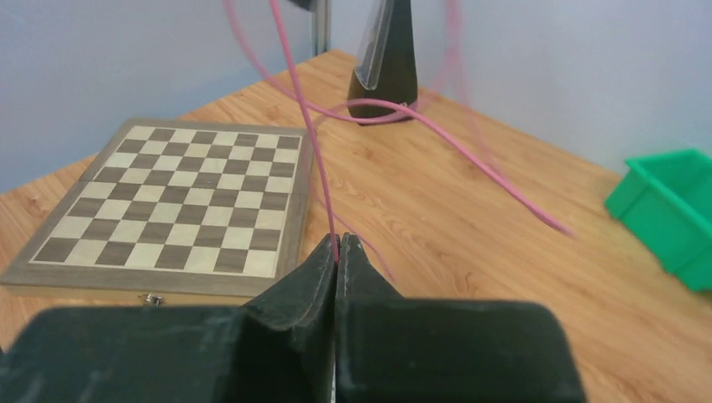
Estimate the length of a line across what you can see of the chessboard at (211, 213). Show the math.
Actual span ≈ 28.8 cm
Opposite edges: (57, 205), (304, 219)
Apparent span = √((304 − 57)² + (219 − 205)²) = 247 px
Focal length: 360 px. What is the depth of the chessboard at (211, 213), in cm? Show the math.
Depth = focal length × actual span / apparent span = 360 × 28.8 / 247 = 42.0 cm
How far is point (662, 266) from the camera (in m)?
0.44
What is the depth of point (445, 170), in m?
0.55
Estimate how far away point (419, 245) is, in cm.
44.3
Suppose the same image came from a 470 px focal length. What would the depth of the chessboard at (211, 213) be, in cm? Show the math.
Depth = focal length × actual span / apparent span = 470 × 28.8 / 247 = 54.8 cm
